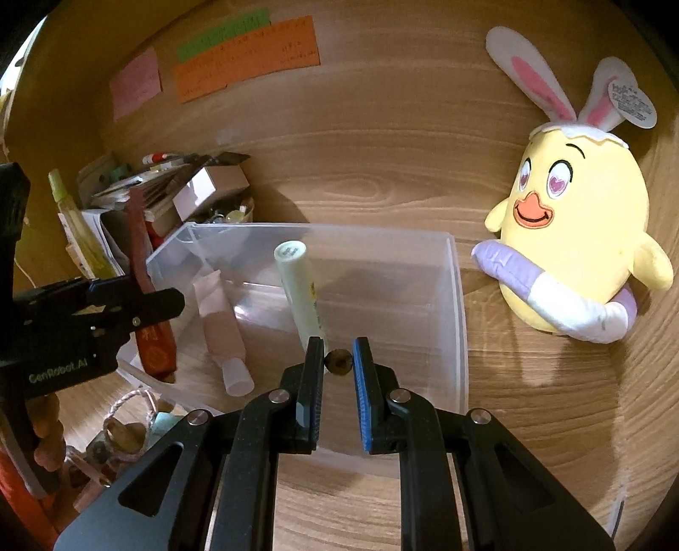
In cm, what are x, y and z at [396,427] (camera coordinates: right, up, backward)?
(1.8, -4.3, -6.7)

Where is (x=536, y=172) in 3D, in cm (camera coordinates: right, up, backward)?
(15.0, 8.1, -14.0)

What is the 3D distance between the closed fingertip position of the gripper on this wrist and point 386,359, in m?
0.076

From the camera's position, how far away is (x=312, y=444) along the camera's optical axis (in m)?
0.063

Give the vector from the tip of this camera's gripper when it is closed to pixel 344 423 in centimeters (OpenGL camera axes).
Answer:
(0.6, -5.8, -2.8)

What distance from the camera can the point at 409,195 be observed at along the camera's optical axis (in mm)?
277

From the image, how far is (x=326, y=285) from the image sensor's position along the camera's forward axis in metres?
0.244

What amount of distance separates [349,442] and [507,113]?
31.9 centimetres

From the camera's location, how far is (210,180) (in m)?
0.249

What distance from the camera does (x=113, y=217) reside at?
220 millimetres

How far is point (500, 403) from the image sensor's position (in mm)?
146

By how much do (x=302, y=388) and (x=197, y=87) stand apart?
365mm

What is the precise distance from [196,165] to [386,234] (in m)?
0.235

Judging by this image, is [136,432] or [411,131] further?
[411,131]

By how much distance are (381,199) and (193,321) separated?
0.804ft

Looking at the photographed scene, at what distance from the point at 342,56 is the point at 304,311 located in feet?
0.813

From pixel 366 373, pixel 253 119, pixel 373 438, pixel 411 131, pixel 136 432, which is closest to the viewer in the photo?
pixel 373 438

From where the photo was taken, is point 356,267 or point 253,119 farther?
point 253,119

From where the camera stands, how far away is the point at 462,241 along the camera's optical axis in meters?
0.290

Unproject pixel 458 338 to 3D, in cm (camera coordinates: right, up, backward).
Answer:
(5.9, -2.7, -11.4)

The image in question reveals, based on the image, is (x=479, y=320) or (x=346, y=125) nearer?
(x=479, y=320)

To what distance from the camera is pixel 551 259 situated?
128mm

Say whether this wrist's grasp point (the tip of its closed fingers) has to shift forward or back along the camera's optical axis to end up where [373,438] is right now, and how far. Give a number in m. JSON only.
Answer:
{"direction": "back", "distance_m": 0.066}

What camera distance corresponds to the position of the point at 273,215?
342 millimetres

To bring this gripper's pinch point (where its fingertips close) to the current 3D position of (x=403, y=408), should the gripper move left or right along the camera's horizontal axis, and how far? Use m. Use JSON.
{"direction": "right", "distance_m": 0.020}

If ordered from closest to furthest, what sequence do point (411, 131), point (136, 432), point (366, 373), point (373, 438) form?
1. point (373, 438)
2. point (366, 373)
3. point (136, 432)
4. point (411, 131)
